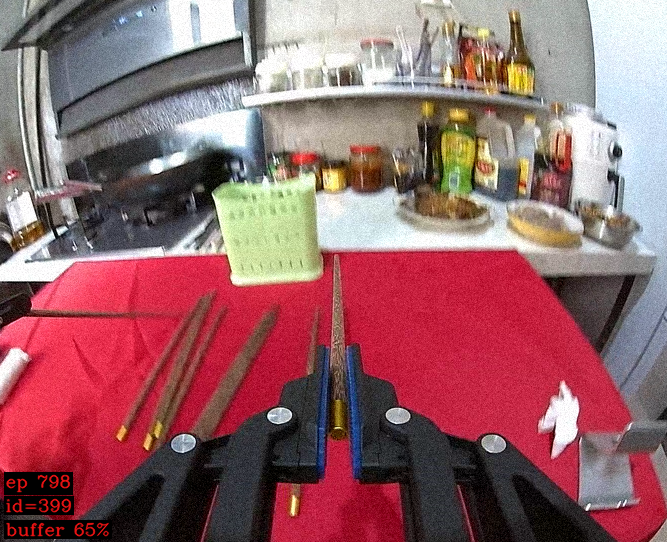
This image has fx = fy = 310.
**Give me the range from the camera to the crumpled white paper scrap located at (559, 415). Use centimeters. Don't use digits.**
nineteen centimetres

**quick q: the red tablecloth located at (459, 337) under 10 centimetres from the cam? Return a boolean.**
false

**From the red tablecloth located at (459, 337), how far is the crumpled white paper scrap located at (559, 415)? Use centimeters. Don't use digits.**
fifteen centimetres

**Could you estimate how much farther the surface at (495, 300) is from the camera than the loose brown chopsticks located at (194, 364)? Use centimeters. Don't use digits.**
seven centimetres

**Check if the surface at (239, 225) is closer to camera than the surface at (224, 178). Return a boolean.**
true

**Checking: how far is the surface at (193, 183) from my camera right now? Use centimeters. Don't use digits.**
seventy-three centimetres

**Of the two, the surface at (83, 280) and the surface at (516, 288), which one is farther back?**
the surface at (83, 280)

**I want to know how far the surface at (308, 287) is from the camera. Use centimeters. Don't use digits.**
forty-three centimetres

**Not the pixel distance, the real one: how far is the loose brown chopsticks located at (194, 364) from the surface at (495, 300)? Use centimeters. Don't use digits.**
thirty-eight centimetres

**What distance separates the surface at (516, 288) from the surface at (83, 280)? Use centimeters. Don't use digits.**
eighty centimetres

